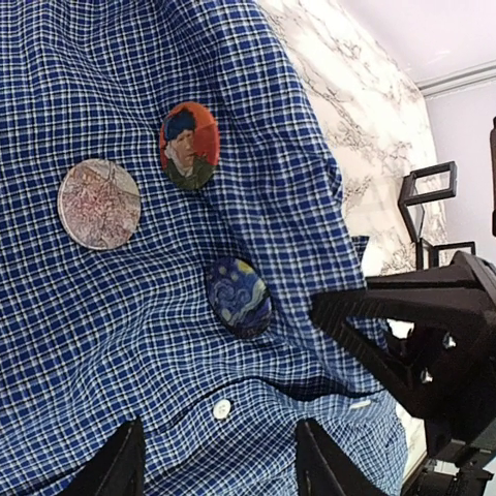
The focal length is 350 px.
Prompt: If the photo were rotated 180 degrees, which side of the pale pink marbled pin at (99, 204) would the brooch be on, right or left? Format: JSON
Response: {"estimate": "left"}

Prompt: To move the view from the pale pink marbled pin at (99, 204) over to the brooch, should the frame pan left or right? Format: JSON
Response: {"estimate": "right"}

